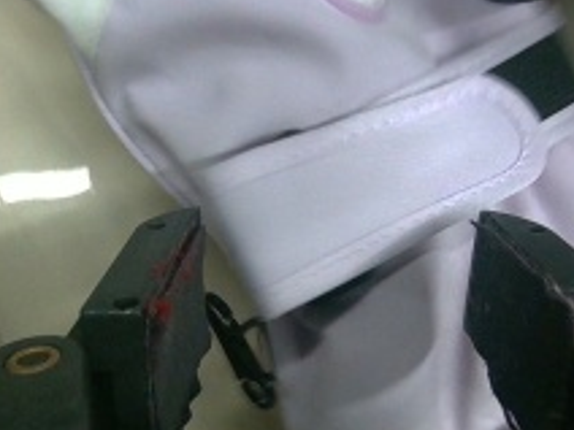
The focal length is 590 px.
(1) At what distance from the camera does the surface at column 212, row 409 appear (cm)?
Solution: About 15.6cm
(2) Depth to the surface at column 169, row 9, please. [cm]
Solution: About 10.6cm
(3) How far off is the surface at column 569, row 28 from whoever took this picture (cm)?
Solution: About 16.6cm
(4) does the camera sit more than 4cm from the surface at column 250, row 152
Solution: Yes
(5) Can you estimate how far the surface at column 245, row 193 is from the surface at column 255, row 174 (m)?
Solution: About 0.004m
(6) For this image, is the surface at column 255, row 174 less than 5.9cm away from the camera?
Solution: No
